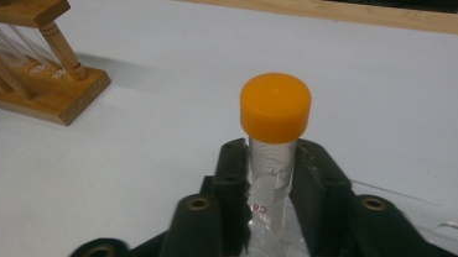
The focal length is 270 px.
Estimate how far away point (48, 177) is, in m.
0.212
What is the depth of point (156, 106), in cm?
25.6
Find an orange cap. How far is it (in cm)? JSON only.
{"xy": [275, 95], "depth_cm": 6.5}
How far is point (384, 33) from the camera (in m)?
0.312
